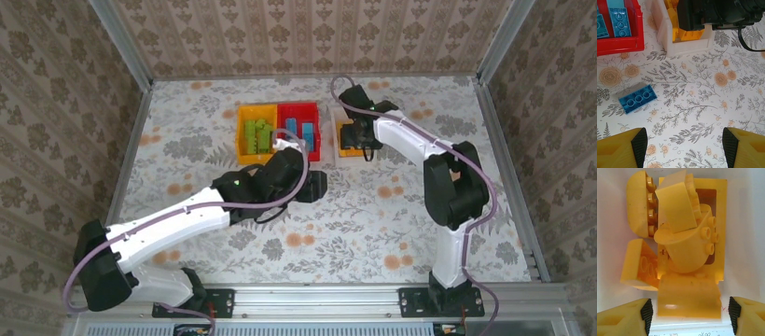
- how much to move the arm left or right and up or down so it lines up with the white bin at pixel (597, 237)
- It needs 6cm left and 4cm up.
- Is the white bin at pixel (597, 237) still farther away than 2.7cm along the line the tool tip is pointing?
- no
